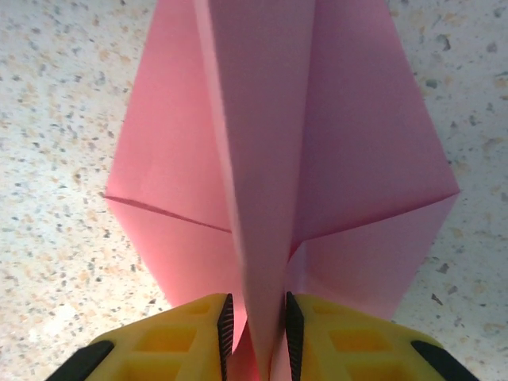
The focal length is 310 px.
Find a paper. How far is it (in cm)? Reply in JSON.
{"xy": [217, 174], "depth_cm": 10.7}
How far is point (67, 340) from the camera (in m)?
0.14
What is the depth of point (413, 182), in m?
0.09
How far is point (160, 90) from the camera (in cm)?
10.7
